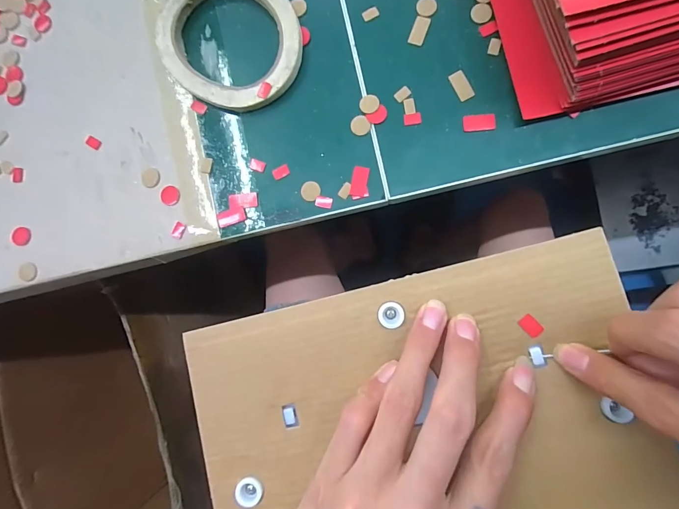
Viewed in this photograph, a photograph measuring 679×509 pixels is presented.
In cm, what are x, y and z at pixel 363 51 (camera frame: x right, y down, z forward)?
(1.7, -14.1, 24.0)

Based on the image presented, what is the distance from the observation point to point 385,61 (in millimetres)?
237

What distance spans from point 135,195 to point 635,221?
3.143 feet

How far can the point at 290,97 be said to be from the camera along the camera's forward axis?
0.25 metres

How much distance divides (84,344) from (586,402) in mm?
987

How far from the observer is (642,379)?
13.7 cm

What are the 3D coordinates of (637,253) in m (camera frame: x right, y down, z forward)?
(0.668, -0.003, 0.769)

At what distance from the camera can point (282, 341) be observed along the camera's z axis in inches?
7.16

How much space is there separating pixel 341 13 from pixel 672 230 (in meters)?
0.91

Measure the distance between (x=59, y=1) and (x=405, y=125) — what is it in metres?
0.28

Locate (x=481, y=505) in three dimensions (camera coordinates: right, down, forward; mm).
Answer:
(55, 96, 138)

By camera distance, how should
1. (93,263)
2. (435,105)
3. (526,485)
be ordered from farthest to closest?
(93,263) > (435,105) > (526,485)

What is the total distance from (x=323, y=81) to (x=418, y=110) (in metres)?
0.07

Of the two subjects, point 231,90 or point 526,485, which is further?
point 231,90

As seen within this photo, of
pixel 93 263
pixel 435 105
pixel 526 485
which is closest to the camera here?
pixel 526 485

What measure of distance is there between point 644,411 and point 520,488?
0.213ft

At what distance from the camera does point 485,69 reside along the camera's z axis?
0.23 metres

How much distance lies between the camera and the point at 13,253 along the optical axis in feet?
0.89

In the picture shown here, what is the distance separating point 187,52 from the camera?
0.842ft

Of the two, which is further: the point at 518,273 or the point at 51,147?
the point at 51,147

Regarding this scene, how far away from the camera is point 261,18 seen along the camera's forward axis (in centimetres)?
24.9

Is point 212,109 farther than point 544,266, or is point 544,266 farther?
point 212,109

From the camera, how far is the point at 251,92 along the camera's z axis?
24.2 centimetres
